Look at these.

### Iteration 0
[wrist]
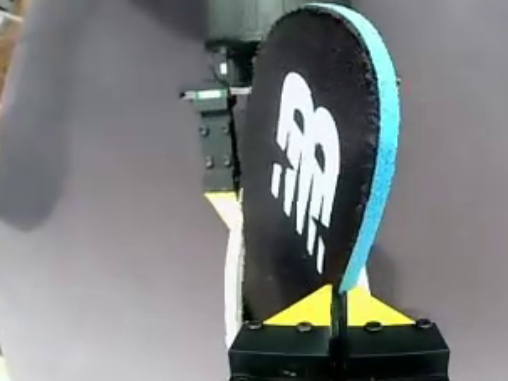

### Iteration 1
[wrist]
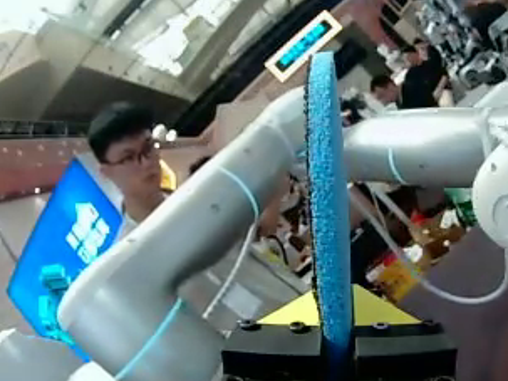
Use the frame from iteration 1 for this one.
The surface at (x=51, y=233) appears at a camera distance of 137 cm.
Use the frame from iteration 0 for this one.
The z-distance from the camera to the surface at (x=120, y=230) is 30 cm.
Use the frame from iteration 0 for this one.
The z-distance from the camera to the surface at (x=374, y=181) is 9 cm.
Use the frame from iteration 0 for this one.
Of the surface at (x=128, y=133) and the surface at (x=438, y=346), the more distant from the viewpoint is the surface at (x=128, y=133).
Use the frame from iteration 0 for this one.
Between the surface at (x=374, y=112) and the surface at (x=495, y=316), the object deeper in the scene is the surface at (x=495, y=316).
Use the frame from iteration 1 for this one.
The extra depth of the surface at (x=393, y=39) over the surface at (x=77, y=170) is 477 cm.
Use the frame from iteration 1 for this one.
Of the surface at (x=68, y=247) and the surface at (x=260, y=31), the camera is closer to the surface at (x=68, y=247).
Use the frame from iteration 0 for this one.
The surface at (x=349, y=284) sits 11 cm from the camera.
